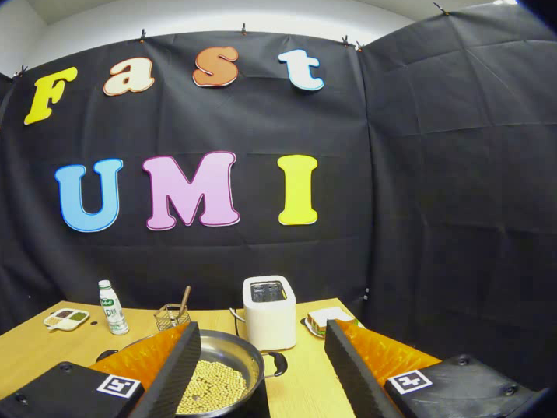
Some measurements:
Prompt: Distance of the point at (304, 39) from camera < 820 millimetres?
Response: no

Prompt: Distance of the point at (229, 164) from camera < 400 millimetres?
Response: no

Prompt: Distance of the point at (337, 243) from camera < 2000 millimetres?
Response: yes

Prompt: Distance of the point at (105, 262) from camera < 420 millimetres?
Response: no

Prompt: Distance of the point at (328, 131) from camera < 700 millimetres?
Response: no

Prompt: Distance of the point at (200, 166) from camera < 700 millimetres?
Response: no

